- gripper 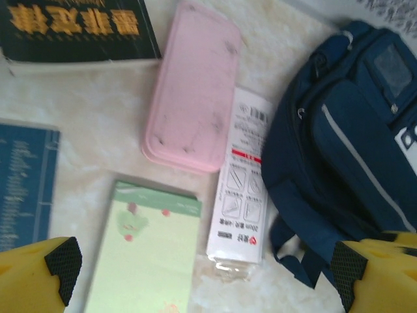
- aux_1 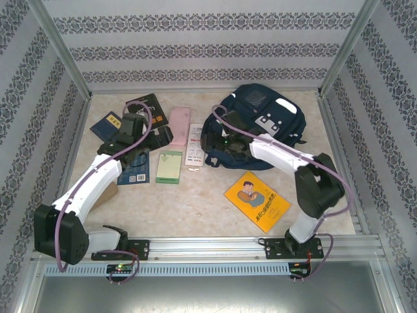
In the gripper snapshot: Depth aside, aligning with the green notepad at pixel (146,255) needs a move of 56 millimeters left and 118 millimeters down.
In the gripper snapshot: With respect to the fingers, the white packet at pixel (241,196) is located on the right.
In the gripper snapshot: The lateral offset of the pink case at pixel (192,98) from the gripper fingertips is 15 millimeters left.
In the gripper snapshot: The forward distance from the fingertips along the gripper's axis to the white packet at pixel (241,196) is 191 millimeters.
